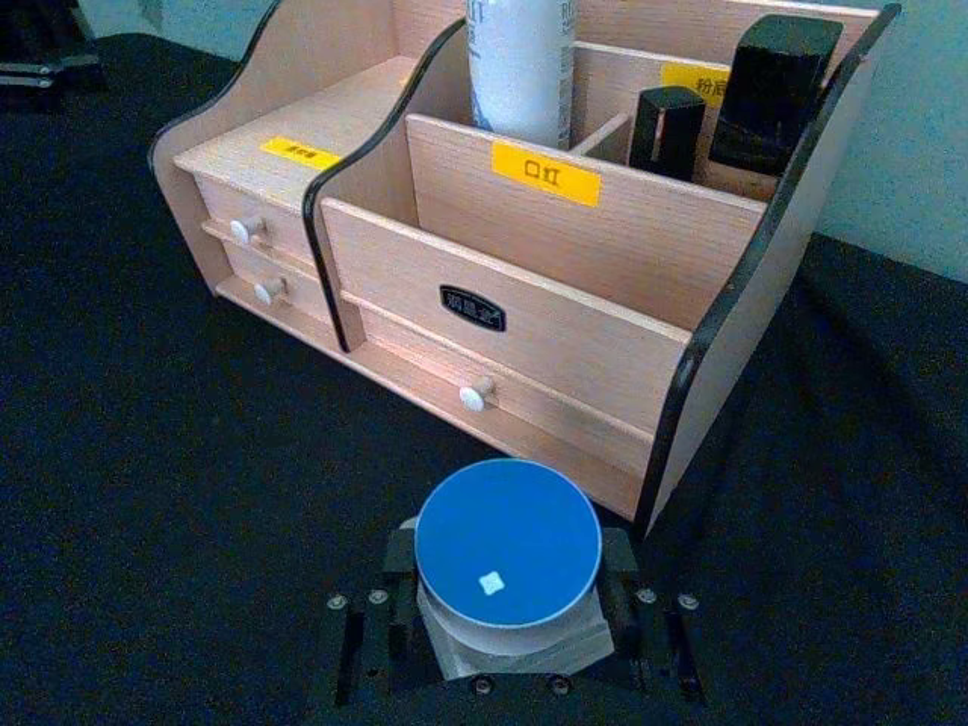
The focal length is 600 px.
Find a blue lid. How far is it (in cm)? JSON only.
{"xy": [508, 533], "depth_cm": 14.9}
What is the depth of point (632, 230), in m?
0.229
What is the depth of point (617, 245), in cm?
23.7
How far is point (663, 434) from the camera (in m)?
0.180
